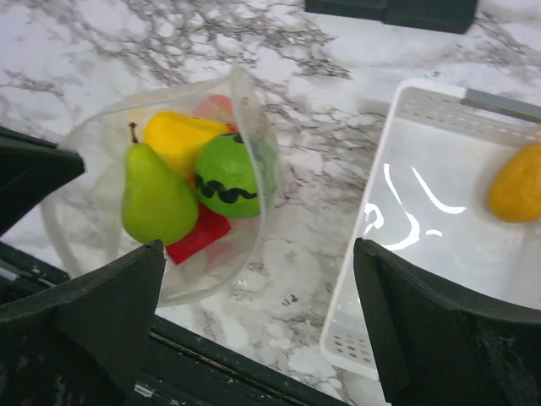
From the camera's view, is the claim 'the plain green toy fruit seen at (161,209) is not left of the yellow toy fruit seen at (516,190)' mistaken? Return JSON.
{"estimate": "yes"}

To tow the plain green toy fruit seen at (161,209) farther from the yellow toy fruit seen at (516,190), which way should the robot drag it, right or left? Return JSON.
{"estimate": "left"}

